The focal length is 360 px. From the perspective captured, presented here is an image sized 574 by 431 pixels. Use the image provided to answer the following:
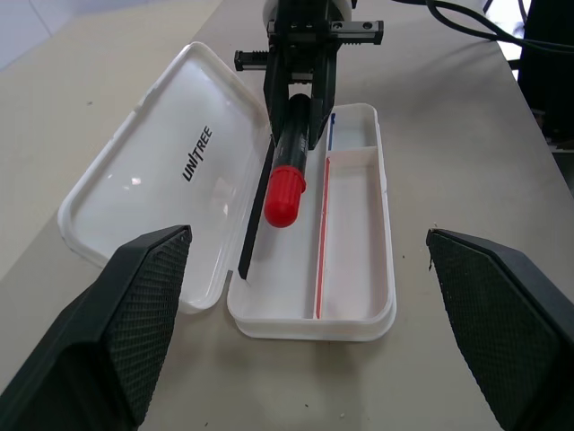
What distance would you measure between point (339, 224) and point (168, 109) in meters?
0.132

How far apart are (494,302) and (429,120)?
25.1 centimetres

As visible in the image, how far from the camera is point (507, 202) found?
0.215 m

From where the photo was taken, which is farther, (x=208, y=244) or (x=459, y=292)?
(x=208, y=244)

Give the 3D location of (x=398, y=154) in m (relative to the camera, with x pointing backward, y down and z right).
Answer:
(-0.266, -0.048, 0.085)

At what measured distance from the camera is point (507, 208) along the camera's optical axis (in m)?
0.212

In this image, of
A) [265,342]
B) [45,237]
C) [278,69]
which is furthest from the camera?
[45,237]

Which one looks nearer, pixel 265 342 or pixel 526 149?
pixel 265 342

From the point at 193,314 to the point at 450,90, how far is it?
0.939ft

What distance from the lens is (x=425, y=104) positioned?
30.6cm

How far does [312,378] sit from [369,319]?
0.129 ft

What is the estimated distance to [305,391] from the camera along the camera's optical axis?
0.540 ft

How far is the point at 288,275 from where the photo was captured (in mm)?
206

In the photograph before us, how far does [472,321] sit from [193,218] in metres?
0.168

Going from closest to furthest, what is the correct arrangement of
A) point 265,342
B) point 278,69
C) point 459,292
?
point 459,292 < point 265,342 < point 278,69

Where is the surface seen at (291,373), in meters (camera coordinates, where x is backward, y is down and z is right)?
(-0.172, 0.075, 0.003)

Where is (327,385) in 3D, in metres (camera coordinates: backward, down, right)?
(-0.164, 0.078, 0.019)

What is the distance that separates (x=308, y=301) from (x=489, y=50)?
1.067 feet

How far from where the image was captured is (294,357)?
0.177 meters

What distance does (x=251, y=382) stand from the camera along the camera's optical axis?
0.173 metres

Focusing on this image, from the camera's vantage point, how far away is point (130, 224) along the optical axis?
179mm

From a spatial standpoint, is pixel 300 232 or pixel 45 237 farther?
pixel 45 237

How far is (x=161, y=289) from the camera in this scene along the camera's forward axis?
0.266 ft
